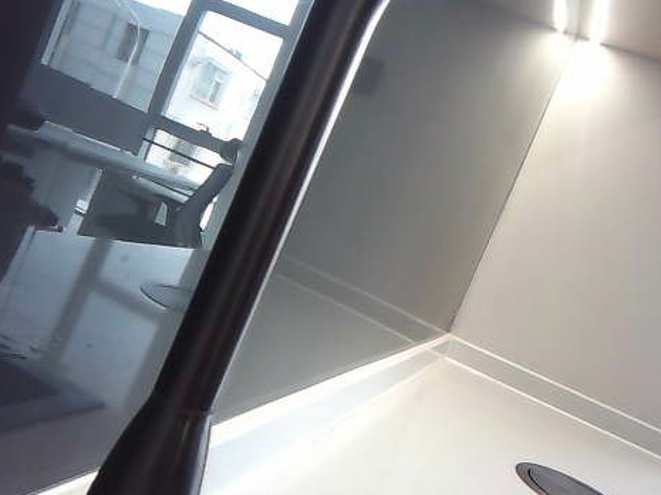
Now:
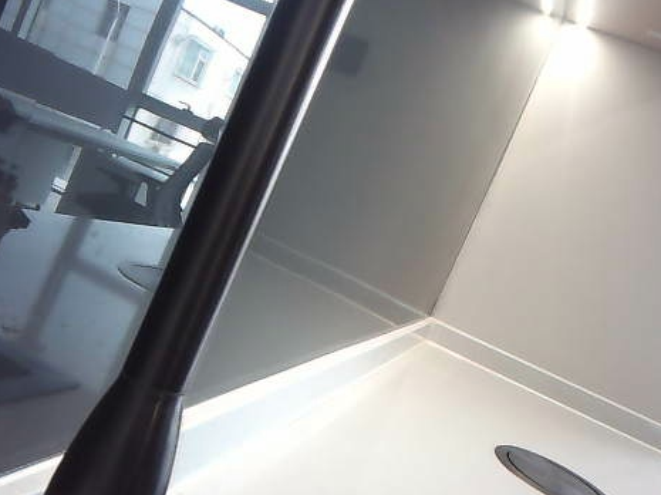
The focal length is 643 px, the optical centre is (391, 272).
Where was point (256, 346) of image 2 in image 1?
[277, 364]
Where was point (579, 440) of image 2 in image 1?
[601, 457]
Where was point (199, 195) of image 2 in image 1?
[228, 217]
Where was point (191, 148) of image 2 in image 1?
[209, 169]
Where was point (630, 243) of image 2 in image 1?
[648, 258]
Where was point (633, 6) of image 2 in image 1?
[646, 22]
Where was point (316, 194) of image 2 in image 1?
[335, 213]
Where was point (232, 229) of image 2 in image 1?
[259, 252]
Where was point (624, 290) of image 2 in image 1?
[644, 305]
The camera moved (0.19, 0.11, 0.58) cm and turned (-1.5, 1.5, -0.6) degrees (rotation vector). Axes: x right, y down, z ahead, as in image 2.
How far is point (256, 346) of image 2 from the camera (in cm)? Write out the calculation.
Match in image 1: (277, 364)
Lens distortion: small
Without the rotation = (277, 364) rotated by (1.5, -1.5, 0.6) degrees = (259, 346)
Shift in x = 259 - 256 = 3 px, too small to triangulate
Depth ~ 56.8 cm
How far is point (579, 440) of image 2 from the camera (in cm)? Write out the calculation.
Match in image 1: (601, 457)
Lens distortion: small
Without the rotation = (601, 457) rotated by (1.5, -1.5, 0.6) degrees = (579, 440)
Shift in x = 579 - 579 = 0 px, too small to triangulate
Depth ~ 110.9 cm
